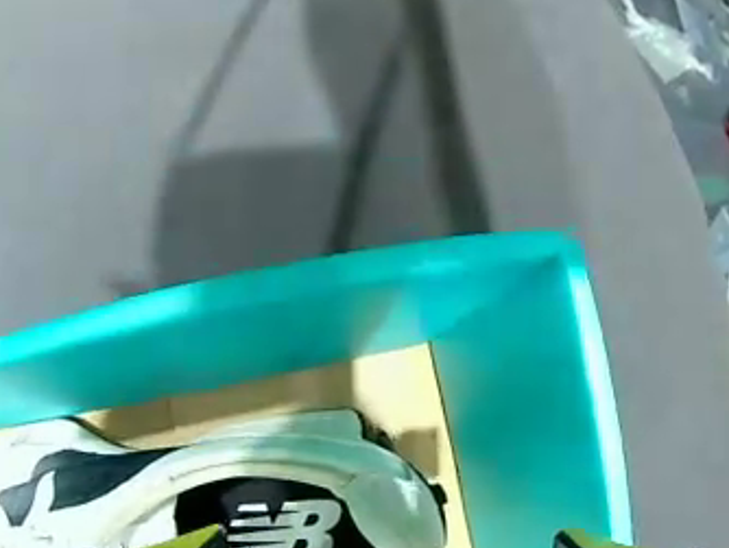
camera-to-shoe located at (297, 527) distance (cm) ... 16.9
camera-to-pixel (321, 350) distance (cm) ... 19.2
camera-to-pixel (679, 197) distance (cm) ... 32.4
camera-to-pixel (655, 442) distance (cm) ... 26.5
